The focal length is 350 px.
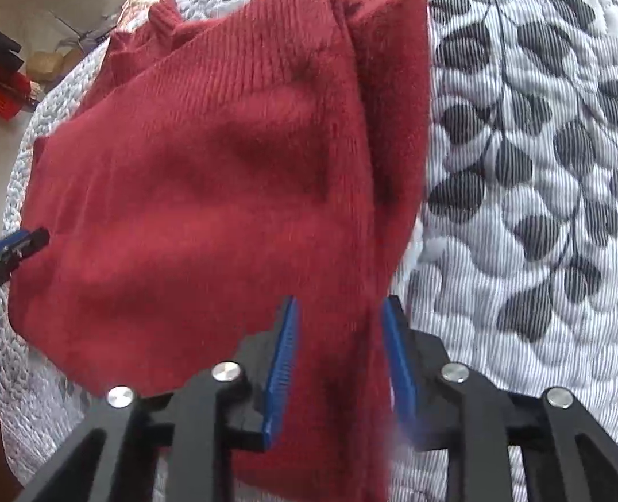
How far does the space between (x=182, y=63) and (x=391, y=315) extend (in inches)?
8.43

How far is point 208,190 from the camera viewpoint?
18.6 cm

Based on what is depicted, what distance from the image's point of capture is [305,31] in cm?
14.3

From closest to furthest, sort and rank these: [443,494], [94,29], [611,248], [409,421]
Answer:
[409,421] < [611,248] < [443,494] < [94,29]

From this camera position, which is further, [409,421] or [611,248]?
[611,248]

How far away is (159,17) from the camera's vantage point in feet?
0.736

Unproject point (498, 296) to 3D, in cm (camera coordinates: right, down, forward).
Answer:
(8.1, 2.1, 13.6)

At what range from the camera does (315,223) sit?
0.497 ft

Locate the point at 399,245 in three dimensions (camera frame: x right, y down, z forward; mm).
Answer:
(38, -2, 144)

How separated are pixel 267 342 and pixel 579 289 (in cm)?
12.7

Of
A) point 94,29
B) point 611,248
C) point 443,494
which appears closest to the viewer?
point 611,248

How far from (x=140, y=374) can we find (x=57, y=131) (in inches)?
13.79

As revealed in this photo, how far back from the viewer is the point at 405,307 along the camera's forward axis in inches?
6.23

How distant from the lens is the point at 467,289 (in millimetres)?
144

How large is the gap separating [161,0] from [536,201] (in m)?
0.311

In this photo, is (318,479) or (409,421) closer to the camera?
(409,421)

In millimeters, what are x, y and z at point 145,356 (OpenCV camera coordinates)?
(-106, 69, 204)

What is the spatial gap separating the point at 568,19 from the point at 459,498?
7.25 inches

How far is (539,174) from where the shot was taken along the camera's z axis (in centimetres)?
12.5

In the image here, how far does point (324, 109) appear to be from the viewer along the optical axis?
0.468 feet

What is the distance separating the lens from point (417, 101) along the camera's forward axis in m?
0.131

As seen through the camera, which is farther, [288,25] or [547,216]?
[288,25]

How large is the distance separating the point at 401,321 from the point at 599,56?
0.486 ft
